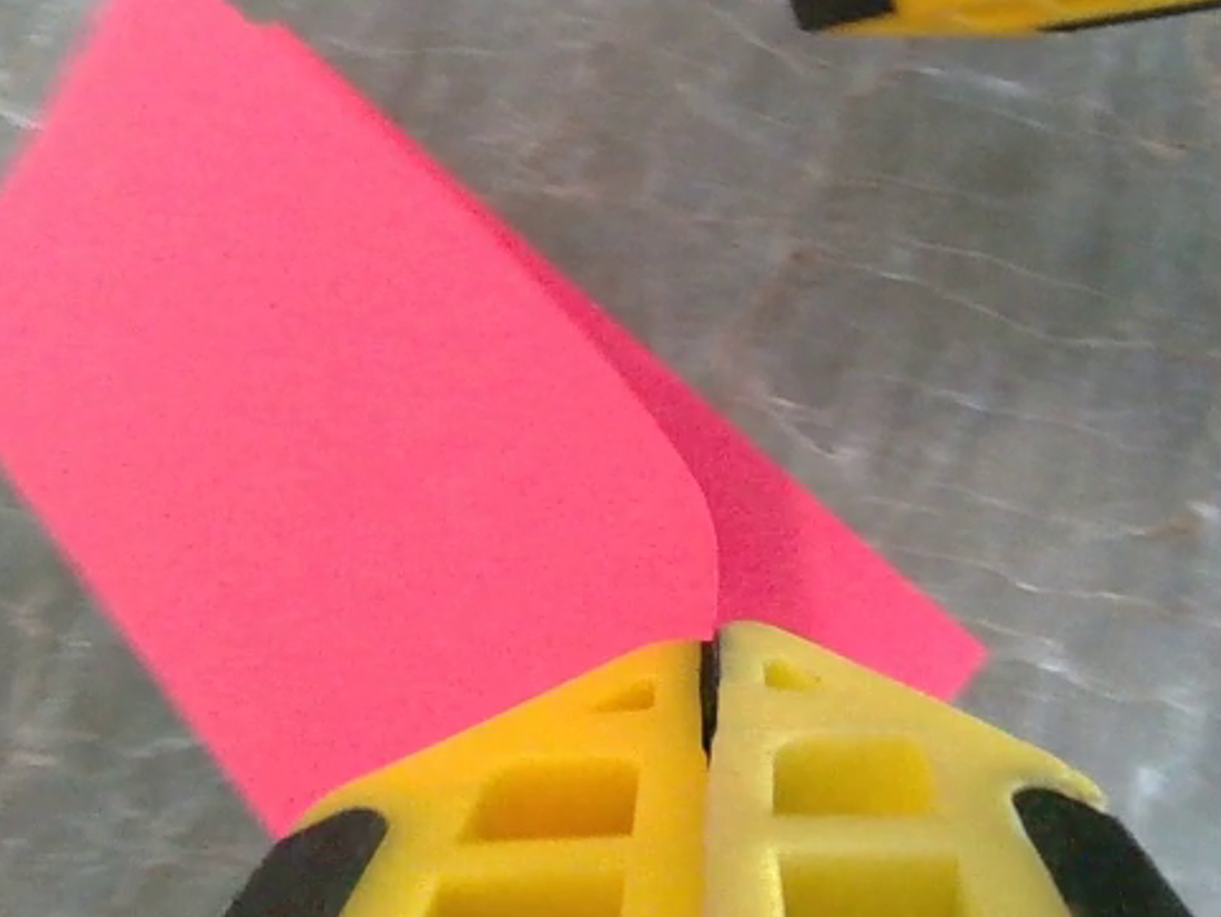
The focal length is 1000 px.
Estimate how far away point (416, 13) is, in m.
0.21
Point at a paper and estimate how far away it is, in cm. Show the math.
Pixel: (315, 424)
Endpoints: (191, 721), (574, 289)
Size in pixels = √((574 - 191)² + (721 - 289)²) = 577 px
Actual size ≈ 9.7 cm
Depth = focal length · actual size / size in pixels = 1000 · 9.7 / 577 = 16.8 cm
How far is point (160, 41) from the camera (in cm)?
21.3
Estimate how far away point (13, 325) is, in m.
0.19
